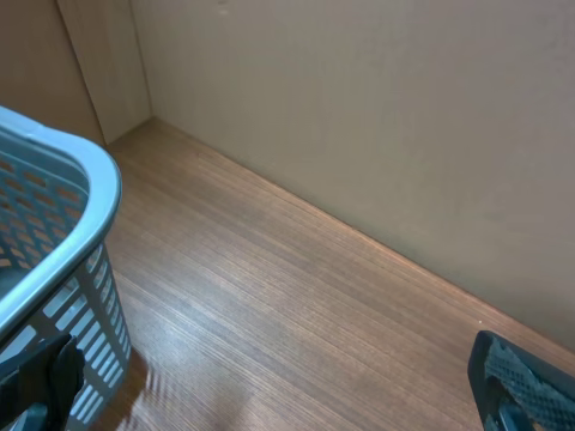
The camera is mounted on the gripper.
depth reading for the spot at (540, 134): 38.2 centimeters
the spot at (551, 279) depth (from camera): 47.2 centimeters
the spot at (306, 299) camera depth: 51.9 centimeters
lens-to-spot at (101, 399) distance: 37.9 centimeters
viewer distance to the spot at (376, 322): 50.6 centimeters
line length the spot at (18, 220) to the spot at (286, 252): 33.2 centimeters
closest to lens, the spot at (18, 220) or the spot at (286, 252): the spot at (18, 220)
